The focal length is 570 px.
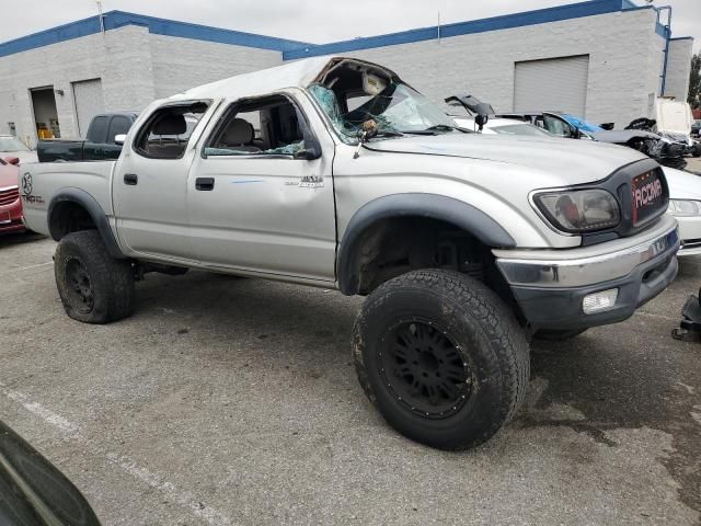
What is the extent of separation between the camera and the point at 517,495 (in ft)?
8.23

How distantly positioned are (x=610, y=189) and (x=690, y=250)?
333 cm

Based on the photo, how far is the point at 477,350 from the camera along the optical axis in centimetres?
257

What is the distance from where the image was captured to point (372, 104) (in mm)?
3795

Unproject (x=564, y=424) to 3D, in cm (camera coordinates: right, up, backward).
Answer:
(116, -87, -308)

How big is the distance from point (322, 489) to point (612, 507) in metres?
1.25

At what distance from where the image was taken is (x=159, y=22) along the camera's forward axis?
70.6 feet

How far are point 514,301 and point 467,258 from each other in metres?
0.36

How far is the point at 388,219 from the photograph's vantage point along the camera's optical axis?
9.80ft

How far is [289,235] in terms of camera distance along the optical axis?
3.35 meters

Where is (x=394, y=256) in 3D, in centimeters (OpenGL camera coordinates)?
(26, 4, -333)

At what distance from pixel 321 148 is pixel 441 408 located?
1.53 metres

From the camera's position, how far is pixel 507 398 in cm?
259

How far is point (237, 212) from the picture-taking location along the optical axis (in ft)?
11.6

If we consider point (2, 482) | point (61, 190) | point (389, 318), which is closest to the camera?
point (2, 482)

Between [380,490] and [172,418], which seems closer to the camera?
[380,490]

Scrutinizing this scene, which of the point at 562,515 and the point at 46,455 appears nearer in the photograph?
the point at 562,515

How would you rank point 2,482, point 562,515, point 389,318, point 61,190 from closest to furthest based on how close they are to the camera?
point 2,482, point 562,515, point 389,318, point 61,190

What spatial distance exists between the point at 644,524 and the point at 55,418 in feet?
10.0

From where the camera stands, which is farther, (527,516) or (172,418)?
(172,418)

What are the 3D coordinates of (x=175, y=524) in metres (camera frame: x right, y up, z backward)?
(-0.73, -1.09, -2.39)

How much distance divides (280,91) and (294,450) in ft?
6.83

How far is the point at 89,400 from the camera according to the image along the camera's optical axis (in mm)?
3506
